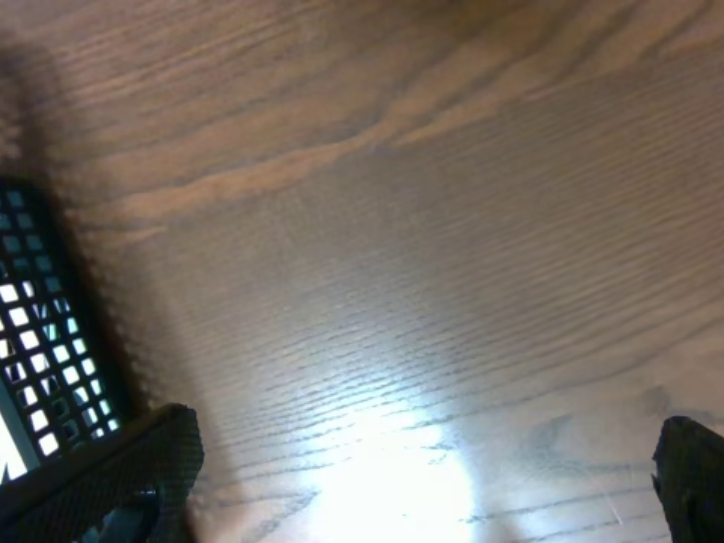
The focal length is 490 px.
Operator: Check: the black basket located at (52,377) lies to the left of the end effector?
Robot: Yes
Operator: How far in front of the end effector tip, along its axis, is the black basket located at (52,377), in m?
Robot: 0.124 m
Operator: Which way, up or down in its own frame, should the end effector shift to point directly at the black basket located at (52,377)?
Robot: Down
